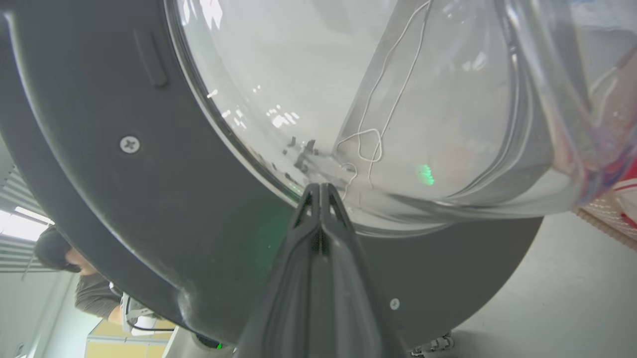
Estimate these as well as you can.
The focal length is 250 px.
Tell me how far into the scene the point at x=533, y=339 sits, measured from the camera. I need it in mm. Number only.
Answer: 421
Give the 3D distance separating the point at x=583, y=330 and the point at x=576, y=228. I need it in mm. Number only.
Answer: 167
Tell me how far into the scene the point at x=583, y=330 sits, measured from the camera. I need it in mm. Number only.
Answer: 366
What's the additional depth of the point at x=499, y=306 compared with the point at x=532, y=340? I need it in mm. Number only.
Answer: 65
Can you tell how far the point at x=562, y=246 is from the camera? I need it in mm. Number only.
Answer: 421
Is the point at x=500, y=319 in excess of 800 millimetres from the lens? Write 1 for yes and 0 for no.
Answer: 0
